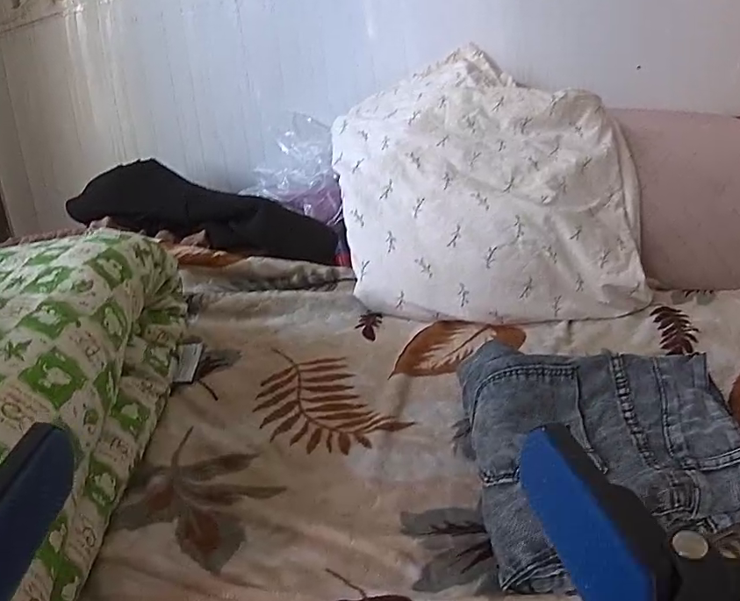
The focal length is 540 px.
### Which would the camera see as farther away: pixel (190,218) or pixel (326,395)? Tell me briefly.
Farther: pixel (190,218)

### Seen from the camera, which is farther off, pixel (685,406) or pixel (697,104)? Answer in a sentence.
Pixel (697,104) is farther.

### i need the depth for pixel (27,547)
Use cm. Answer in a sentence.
That's 7.9 centimetres.

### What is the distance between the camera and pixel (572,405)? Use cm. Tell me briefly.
42.1 centimetres, roughly.

